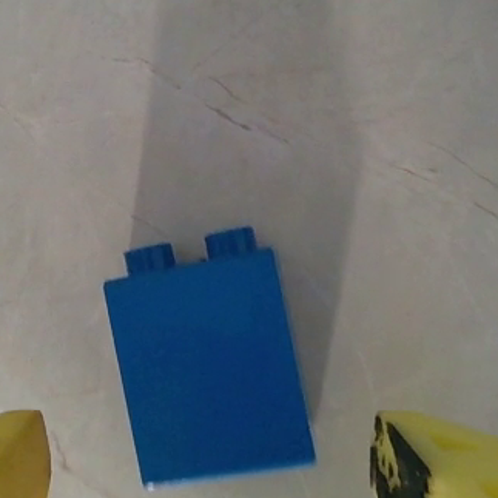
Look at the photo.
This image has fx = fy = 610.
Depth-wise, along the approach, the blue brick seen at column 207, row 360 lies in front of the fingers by 0.7 in.
